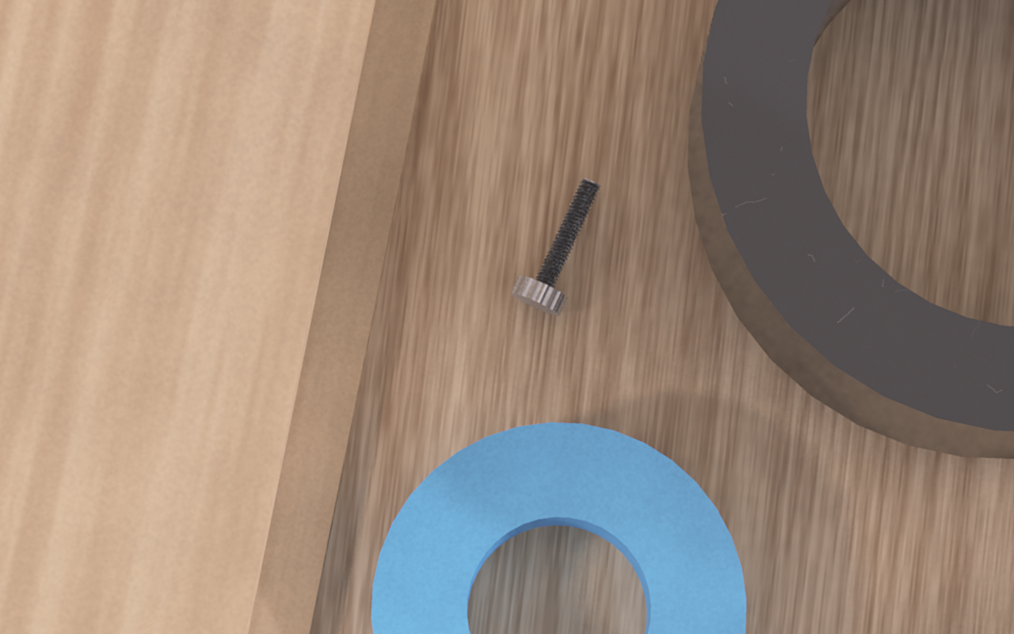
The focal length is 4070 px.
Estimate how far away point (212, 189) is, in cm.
56.4
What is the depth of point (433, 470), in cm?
70.9
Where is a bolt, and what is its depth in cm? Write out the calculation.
Location: (557, 255)
Opposite edges: (533, 307), (592, 180)
Span in pixels = √((592 − 533)² + (307 − 180)²) = 140 px
Real span ≈ 2.6 cm
Depth = focal length × real span ÷ span in pixels = 4070 × 2.6 ÷ 140 = 75.6 cm
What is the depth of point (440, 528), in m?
0.708
